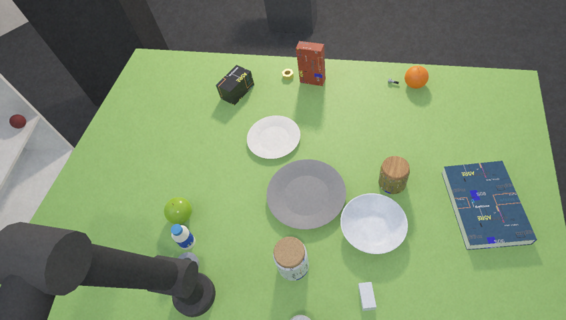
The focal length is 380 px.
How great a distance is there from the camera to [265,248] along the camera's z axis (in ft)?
3.591

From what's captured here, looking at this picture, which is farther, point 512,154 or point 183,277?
point 512,154

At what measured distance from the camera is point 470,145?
1.198m

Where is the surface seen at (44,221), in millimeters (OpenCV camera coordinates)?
(-771, 199, 1238)

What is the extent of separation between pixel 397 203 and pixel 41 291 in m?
0.864

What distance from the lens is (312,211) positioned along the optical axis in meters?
1.136

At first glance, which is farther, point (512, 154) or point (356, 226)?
point (512, 154)

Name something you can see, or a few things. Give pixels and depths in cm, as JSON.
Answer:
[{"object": "bowl", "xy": [374, 223], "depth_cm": 109.1}, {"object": "plate", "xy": [273, 137], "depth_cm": 130.9}, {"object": "block", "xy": [367, 296], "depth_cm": 95.9}, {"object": "jar", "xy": [291, 258], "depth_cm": 95.4}]

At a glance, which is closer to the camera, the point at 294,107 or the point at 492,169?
the point at 492,169

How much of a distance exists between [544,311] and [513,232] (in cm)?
19.4

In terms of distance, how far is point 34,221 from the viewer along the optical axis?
48.94 inches

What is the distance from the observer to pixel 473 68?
54.08 inches

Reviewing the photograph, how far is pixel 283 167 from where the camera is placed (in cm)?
121.5

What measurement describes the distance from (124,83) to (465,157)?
4.276 ft

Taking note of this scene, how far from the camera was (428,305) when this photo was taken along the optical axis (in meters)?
0.959

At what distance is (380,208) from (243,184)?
428mm

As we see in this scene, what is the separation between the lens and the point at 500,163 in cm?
111.3

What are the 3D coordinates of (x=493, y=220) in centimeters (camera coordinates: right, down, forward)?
(56.1, 16.1, 102.2)
